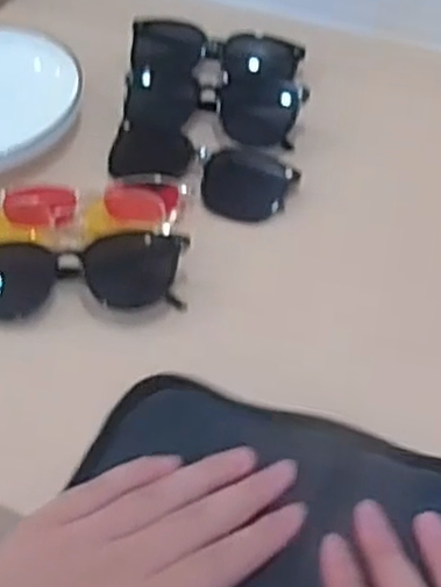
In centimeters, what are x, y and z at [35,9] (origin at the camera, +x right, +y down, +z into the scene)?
(-17.4, -26.6, 73.4)

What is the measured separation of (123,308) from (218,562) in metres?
0.165

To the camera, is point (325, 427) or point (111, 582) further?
point (325, 427)

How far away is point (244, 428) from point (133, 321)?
99 millimetres

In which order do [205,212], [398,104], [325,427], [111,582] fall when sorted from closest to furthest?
[111,582]
[325,427]
[205,212]
[398,104]

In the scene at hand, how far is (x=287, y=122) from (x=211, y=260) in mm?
133

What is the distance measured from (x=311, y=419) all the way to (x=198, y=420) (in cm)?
6.1

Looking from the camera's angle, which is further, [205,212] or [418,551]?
[205,212]

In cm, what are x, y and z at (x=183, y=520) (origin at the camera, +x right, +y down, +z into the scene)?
(-1.8, 10.6, 41.4)

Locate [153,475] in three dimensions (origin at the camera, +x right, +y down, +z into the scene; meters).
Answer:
(-0.034, 0.090, 0.431)

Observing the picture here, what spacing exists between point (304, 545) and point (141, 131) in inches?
12.65

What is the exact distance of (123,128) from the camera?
0.606 meters

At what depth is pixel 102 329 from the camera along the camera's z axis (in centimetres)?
50.5

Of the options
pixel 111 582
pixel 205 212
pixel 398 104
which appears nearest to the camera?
pixel 111 582

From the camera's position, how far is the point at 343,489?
0.429 m

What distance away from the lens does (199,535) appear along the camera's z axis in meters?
0.412

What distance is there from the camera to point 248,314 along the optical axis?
1.680 feet

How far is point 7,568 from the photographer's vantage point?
39.2 centimetres

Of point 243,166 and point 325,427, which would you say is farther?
point 243,166

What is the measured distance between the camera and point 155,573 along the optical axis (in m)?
0.397

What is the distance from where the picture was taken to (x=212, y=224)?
551 mm

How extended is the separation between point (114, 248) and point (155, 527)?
0.552 feet

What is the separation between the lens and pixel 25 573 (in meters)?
0.387
